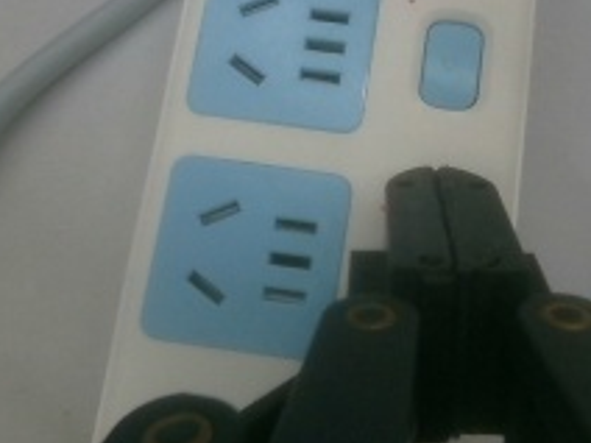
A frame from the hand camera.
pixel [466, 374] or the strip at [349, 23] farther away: The strip at [349, 23]
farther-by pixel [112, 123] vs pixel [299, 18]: 33 millimeters
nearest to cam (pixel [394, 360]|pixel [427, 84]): Pixel [394, 360]
